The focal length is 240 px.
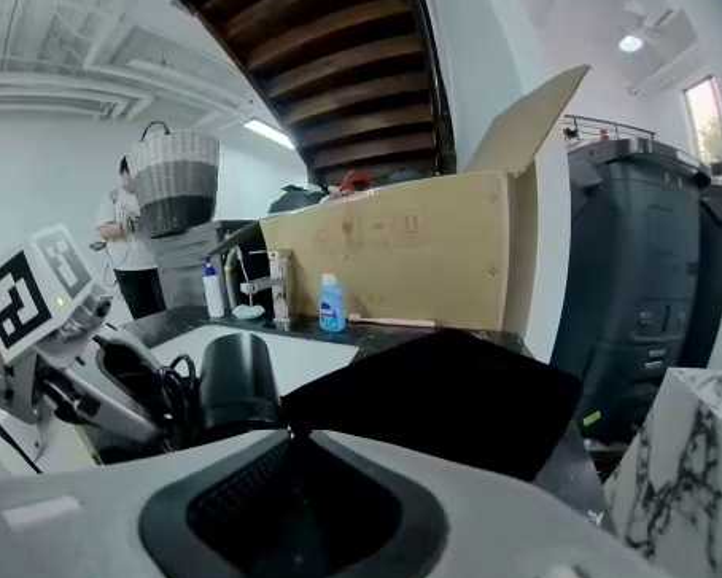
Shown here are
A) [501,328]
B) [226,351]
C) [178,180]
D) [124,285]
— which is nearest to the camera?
[226,351]

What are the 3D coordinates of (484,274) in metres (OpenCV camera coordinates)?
(0.227, -0.028, 0.442)

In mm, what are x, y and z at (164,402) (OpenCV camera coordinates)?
(-153, 90, 136)

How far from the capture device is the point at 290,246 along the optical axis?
537 mm

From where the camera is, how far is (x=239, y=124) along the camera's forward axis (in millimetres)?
2574

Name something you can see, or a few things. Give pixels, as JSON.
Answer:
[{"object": "black cloth bag", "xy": [463, 390]}]

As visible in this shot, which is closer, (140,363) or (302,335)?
(140,363)

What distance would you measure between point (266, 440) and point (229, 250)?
881mm

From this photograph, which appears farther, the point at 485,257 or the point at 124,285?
the point at 124,285

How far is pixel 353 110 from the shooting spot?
1.742 m

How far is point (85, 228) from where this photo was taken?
1139 millimetres

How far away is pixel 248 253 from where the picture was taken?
2.763ft

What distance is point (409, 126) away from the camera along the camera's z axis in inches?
71.81

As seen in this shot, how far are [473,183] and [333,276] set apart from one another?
0.298 m

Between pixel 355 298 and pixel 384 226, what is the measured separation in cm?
16.5

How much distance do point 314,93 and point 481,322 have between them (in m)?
2.042

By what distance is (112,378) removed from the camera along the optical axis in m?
0.112

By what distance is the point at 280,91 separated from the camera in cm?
150.3
